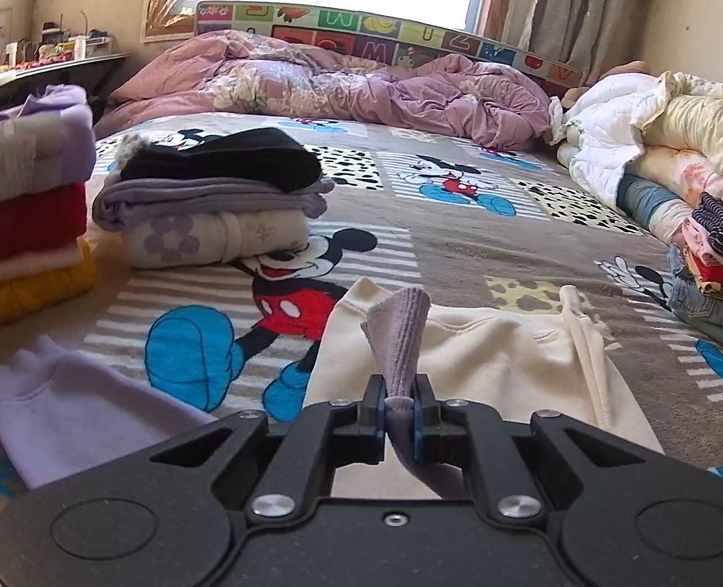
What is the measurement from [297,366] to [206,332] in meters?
0.08

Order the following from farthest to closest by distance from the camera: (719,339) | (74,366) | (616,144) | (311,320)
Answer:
(616,144) → (719,339) → (311,320) → (74,366)

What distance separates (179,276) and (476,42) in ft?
5.45

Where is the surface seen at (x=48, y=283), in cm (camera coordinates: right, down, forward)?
(-29.2, -0.8, 30.5)

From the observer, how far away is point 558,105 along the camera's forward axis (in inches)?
53.50

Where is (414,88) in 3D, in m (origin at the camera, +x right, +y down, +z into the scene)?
(0.182, -0.752, 1.388)

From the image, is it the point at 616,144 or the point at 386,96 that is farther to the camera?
the point at 386,96

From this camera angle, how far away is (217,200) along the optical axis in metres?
0.40

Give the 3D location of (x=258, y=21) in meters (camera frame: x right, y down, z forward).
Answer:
(-0.446, -1.108, 1.403)

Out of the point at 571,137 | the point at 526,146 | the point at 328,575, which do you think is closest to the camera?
the point at 328,575

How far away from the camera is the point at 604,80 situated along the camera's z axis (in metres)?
1.15

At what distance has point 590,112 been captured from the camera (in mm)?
1104

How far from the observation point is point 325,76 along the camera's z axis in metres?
1.34

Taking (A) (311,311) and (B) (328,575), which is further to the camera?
(A) (311,311)

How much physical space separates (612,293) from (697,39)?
1.65 m

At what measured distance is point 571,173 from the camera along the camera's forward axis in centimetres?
111.9

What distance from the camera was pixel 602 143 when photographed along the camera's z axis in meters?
1.01

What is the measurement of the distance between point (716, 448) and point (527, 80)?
5.043 feet

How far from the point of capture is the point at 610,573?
0.133ft

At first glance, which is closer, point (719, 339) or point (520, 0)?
point (719, 339)

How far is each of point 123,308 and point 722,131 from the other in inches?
41.92

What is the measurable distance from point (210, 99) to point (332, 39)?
61.9 centimetres

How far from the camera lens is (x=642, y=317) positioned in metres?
0.46
